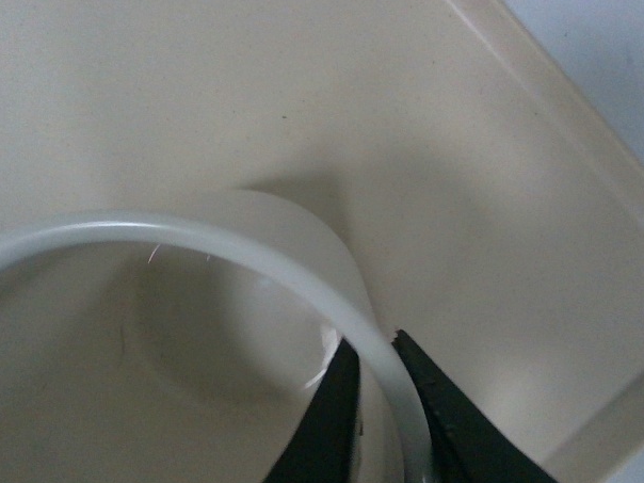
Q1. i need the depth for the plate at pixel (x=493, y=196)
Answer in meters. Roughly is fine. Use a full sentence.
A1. The camera sees the plate at pixel (x=493, y=196) at a depth of 0.16 m.

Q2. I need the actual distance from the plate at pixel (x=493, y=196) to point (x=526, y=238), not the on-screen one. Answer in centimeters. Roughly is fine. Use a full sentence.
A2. Measured point to point, the plate at pixel (x=493, y=196) and point (x=526, y=238) are 2 cm apart.

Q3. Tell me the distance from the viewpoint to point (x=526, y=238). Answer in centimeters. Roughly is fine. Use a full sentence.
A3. In camera coordinates, point (x=526, y=238) has a depth of 16 cm.

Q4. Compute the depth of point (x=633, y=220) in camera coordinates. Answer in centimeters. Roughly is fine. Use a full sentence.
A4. The depth of point (x=633, y=220) is 16 cm.

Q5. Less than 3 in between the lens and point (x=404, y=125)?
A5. No.

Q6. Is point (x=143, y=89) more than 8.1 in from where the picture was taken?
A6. No.

